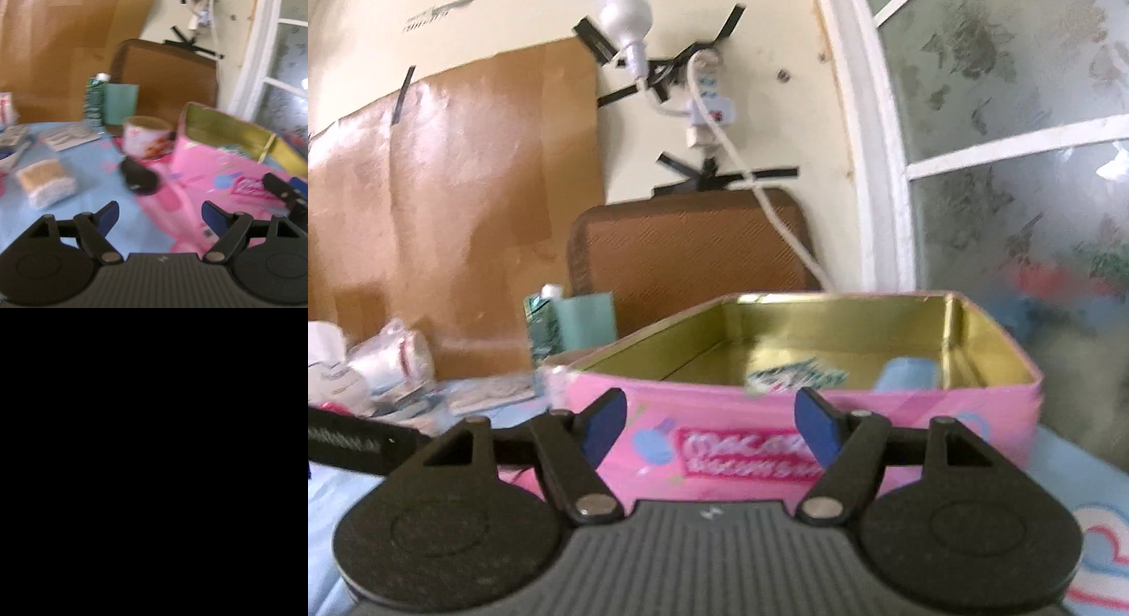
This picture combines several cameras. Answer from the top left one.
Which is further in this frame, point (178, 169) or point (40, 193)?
point (178, 169)

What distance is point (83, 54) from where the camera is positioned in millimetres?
383

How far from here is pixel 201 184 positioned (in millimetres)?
250

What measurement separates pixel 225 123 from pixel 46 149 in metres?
0.464

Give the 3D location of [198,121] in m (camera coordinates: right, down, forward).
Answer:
(0.129, -0.098, 0.503)

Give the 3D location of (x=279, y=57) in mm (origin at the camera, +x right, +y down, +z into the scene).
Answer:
(447, -360, 447)

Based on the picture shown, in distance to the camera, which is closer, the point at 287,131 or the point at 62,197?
the point at 62,197

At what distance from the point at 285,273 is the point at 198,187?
216 mm

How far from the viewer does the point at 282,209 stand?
0.786 ft

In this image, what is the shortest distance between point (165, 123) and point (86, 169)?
0.169m

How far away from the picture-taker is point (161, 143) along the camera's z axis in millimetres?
303

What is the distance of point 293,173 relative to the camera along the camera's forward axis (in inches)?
13.06

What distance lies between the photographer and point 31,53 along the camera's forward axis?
0.319 m

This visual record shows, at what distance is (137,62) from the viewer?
429 mm

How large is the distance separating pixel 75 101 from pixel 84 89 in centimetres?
4.3

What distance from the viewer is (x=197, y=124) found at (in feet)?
1.661

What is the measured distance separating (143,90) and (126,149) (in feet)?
0.778

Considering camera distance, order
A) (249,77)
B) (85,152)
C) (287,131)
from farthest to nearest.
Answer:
1. (249,77)
2. (287,131)
3. (85,152)

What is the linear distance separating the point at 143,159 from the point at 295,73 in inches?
22.49

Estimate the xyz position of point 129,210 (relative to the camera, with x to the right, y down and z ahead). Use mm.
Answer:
(-29, 64, 193)

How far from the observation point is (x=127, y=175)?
231mm

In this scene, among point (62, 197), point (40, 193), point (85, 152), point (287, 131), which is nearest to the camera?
point (40, 193)
